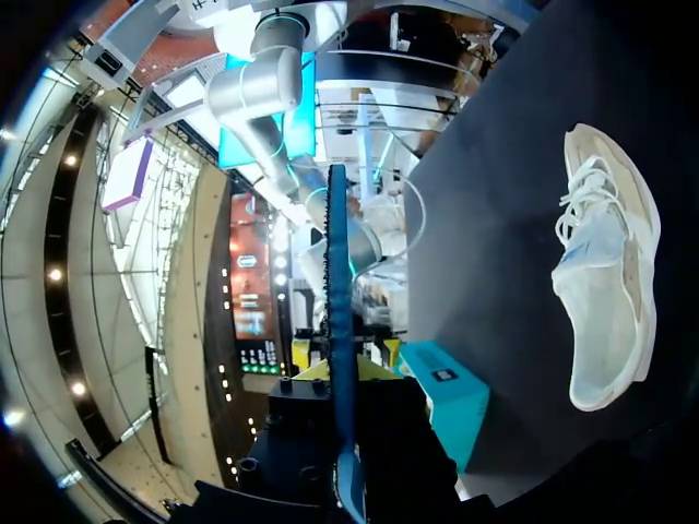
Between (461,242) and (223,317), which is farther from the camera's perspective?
(223,317)

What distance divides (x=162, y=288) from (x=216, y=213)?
7.959 ft

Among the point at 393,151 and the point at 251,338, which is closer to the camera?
the point at 393,151

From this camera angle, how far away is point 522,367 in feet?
0.94

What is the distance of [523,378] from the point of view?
277mm

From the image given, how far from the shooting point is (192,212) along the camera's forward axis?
4.73 metres

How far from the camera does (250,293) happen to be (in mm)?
6294

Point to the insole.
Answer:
(338, 307)

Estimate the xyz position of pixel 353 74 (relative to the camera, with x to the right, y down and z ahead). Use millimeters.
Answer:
(51, -1587, 1413)

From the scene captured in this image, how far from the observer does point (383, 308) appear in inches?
106.24

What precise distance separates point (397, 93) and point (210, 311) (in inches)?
239.90

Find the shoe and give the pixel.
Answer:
(606, 284)

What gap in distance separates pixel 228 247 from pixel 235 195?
4.999 feet

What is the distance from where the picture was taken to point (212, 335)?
524.0 centimetres

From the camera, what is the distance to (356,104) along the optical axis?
1457mm

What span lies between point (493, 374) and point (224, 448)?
7.87 meters

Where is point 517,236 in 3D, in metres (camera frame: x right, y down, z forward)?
(0.296, -0.054, 0.321)

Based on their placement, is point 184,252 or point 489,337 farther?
point 184,252

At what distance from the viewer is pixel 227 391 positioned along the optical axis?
5.47 metres
